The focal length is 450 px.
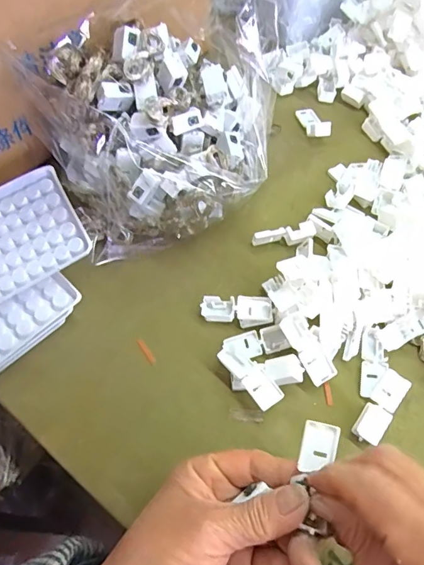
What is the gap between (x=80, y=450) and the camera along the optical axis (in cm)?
31.7

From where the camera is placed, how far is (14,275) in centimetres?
34.4

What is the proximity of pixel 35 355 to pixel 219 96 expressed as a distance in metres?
0.248

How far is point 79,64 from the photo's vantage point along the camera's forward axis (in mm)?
342

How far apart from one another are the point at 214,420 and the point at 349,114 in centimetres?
36.0

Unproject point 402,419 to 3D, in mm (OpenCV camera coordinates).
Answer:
(141, 102, 331)

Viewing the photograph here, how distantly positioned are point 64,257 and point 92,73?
14.2 centimetres

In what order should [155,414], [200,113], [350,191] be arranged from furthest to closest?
[350,191]
[200,113]
[155,414]

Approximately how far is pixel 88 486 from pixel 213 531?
12.6 centimetres

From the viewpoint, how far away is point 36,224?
356 millimetres

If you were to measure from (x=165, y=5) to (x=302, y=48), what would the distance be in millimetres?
212

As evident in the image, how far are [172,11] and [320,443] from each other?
1.152 feet

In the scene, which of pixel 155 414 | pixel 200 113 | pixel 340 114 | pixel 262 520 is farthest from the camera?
pixel 340 114

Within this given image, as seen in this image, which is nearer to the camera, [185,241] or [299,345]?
[299,345]

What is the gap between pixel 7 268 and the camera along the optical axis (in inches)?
13.61

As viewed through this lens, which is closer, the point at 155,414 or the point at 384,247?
the point at 155,414

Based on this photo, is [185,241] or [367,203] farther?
[367,203]

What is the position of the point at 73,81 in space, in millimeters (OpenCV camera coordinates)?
(-105, -154, 347)

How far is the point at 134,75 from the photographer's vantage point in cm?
34.3

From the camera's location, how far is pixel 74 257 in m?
0.343

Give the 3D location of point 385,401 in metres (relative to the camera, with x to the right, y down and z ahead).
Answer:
(0.128, 0.088, 0.328)

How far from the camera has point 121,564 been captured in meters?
0.224

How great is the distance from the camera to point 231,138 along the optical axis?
375mm
